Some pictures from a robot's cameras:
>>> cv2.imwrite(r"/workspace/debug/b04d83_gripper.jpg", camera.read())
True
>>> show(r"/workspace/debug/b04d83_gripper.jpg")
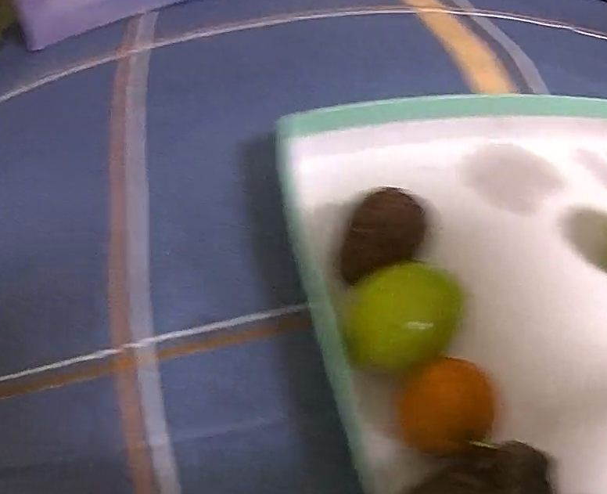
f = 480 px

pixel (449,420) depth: 5 inches
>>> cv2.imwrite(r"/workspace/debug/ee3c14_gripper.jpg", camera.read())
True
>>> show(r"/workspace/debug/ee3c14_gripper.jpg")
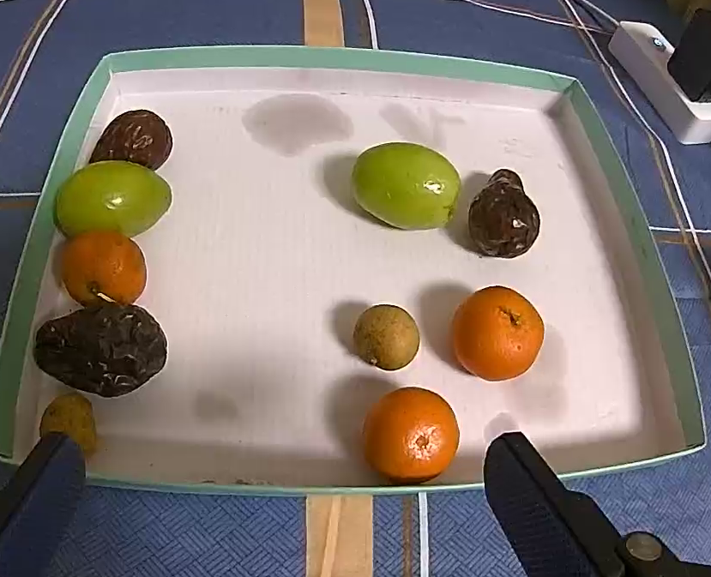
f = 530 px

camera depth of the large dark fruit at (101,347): 7 inches
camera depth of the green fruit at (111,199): 8 inches
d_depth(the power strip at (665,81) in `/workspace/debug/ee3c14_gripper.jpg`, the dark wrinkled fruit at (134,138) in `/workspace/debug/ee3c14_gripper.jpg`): 4 inches
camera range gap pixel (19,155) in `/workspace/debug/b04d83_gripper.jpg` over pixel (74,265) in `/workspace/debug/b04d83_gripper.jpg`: 2 inches
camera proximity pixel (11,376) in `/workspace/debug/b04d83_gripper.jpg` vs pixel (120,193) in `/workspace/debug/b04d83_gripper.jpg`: Pixel (11,376) in `/workspace/debug/b04d83_gripper.jpg`
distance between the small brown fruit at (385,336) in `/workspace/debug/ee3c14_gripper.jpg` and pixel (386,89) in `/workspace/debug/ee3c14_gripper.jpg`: 7 inches
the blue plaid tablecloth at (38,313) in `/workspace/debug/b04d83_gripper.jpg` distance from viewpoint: 8 inches
